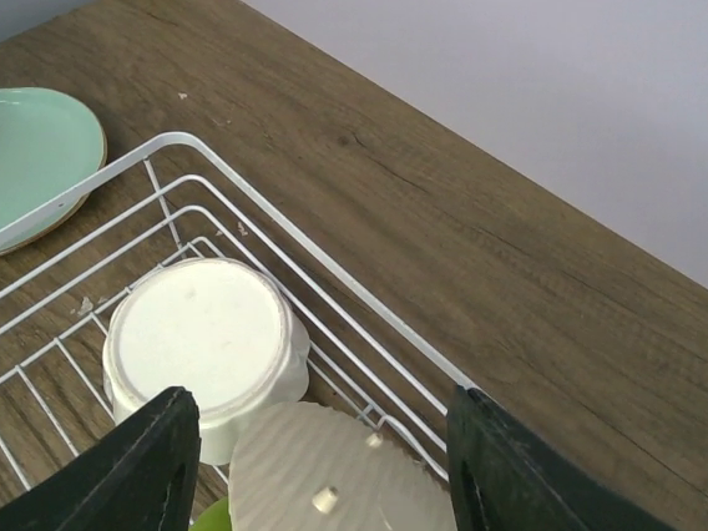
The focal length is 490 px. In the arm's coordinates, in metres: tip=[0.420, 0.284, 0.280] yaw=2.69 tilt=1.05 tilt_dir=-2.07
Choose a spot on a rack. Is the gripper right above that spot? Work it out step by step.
Rack: pixel (358, 382)
Going straight down, the gripper lands at: (300, 505)
Error right in the image ~ 0.045 m
Error up in the image ~ 0.095 m
Image right, in the arm's axes = (cos(yaw), sin(yaw)) = (cos(2.69), sin(2.69)) = (-0.900, 0.436)
Image up, in the arm's axes = (-sin(yaw), cos(yaw)) = (-0.436, -0.900)
Move = error right * image right + error up * image up = 0.045 * (-0.900, 0.436) + 0.095 * (-0.436, -0.900) = (-0.082, -0.066) m
New position = tip + move = (0.420, 0.284) + (-0.082, -0.066) = (0.338, 0.218) m
Distance to move = sqrt((-0.082)**2 + (-0.066)**2) = 0.105 m
Lined up (within 0.02 m)? 0.105 >= 0.02, so no
